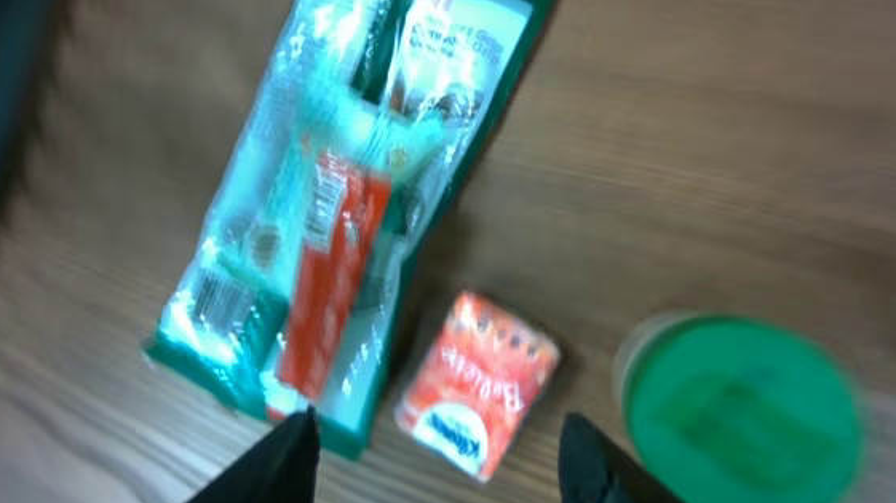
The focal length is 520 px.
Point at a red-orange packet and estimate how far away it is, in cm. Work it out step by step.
Pixel: (486, 369)
Edge pixels: (437, 450), (516, 316)
Size in pixels = sqrt((516 - 437)**2 + (450 - 316)**2) = 156 px
True size ~ 7.3 cm
Depth = focal length * true size / size in pixels = 520 * 7.3 / 156 = 24.3 cm
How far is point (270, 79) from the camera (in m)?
0.293
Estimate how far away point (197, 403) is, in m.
0.309
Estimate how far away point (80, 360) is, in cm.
33.5
